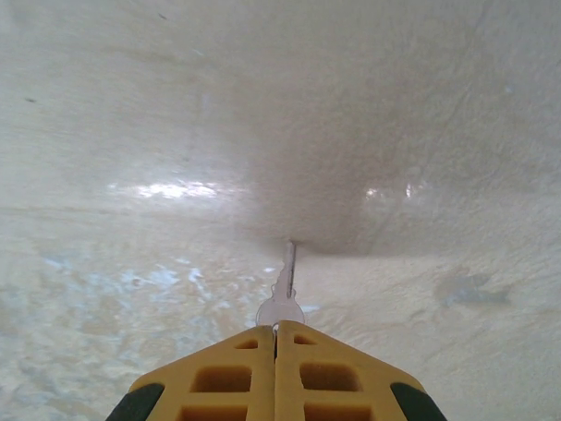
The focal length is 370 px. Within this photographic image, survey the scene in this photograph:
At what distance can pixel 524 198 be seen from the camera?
3.74 inches

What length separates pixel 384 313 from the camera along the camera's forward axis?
120 mm

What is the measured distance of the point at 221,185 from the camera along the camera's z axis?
104 millimetres

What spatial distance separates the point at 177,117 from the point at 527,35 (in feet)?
0.27

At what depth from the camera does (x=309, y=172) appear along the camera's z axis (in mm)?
99

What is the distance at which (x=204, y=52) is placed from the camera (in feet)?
0.28

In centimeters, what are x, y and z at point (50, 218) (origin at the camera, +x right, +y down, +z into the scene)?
(-7.6, 0.3, 11.8)

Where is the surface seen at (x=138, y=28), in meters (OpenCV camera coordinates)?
(-0.034, -0.044, 0.086)

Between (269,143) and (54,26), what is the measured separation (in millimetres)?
60

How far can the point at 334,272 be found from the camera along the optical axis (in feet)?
0.38

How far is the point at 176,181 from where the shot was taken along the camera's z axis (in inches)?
4.14

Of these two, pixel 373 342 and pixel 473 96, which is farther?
pixel 373 342

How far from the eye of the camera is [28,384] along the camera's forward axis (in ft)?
0.56

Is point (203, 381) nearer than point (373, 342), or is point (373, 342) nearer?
point (203, 381)

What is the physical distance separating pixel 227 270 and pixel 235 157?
1.58 inches

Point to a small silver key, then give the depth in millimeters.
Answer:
(284, 288), 119 millimeters

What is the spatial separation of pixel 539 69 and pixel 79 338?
0.18 metres

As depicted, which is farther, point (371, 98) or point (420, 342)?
point (420, 342)
